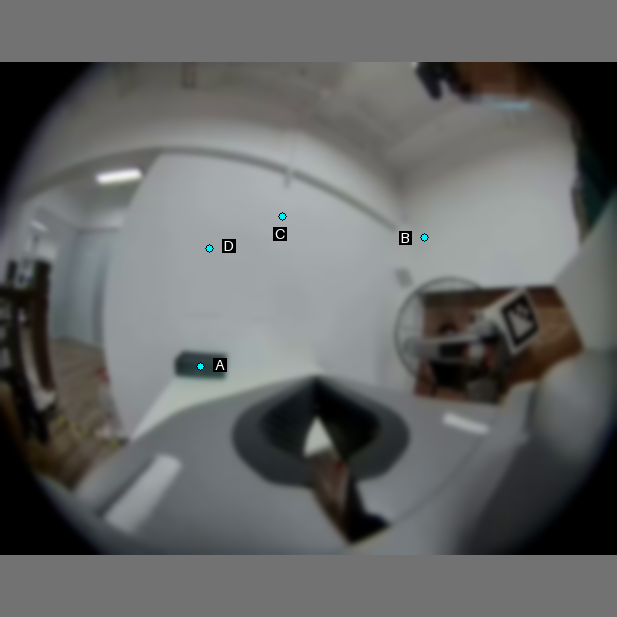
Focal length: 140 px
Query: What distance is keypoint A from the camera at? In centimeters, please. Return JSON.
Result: {"estimate_cm": 52.7}
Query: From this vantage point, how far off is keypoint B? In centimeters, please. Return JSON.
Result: {"estimate_cm": 122.7}
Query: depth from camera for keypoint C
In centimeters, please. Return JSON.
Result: {"estimate_cm": 83.0}
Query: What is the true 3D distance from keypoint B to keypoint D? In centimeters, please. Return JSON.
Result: {"estimate_cm": 188.8}
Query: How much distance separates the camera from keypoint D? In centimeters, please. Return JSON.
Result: {"estimate_cm": 65.0}
